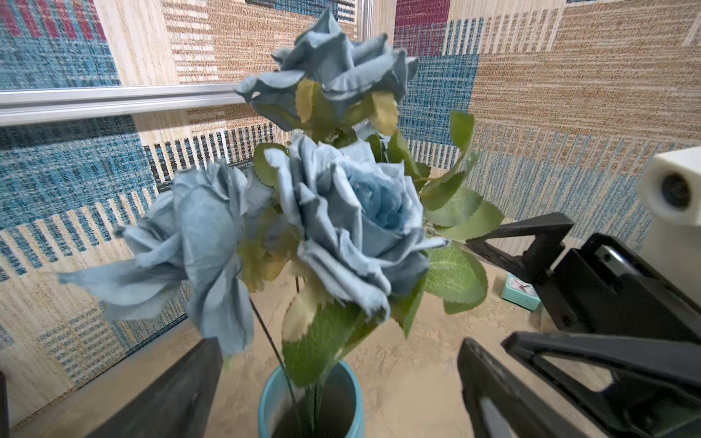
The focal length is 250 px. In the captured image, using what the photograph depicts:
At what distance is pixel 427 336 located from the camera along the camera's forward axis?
1.484 feet

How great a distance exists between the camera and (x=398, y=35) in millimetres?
623

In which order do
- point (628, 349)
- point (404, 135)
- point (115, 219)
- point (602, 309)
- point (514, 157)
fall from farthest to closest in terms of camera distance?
point (404, 135), point (514, 157), point (115, 219), point (602, 309), point (628, 349)

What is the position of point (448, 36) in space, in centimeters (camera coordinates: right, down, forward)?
(25.5, -37.1, 55.4)

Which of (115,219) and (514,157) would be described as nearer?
(115,219)

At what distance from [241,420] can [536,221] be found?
426 mm

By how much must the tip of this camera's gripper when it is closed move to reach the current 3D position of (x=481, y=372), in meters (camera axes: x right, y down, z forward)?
(0.050, 0.000, -0.011)

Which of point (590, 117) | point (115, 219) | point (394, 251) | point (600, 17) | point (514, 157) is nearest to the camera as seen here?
point (394, 251)

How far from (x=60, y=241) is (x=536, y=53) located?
84.8 centimetres

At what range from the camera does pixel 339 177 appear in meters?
0.09

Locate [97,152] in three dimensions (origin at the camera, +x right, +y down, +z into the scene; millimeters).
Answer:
(-335, -77, 343)

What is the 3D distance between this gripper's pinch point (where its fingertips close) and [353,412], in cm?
12.1

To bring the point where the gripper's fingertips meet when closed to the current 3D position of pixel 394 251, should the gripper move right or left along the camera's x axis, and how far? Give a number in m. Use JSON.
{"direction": "right", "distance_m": 0.024}

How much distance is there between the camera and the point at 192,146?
436 millimetres

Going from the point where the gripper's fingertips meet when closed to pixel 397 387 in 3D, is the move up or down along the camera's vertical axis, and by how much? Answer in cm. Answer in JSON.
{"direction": "down", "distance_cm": 20.5}

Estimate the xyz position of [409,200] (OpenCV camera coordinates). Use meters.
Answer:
(0.032, -0.004, 0.108)

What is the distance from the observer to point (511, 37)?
48.8cm

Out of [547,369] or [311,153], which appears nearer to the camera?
[311,153]

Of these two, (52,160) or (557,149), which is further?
(557,149)

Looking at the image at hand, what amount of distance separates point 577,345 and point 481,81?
57.3 cm

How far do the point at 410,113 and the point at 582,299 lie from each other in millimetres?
579

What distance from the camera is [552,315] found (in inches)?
8.10

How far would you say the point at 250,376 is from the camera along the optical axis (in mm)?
393

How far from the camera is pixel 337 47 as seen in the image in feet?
0.37

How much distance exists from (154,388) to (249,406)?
0.38 meters

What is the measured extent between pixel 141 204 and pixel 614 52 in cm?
82.7

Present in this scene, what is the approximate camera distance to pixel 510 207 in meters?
0.60
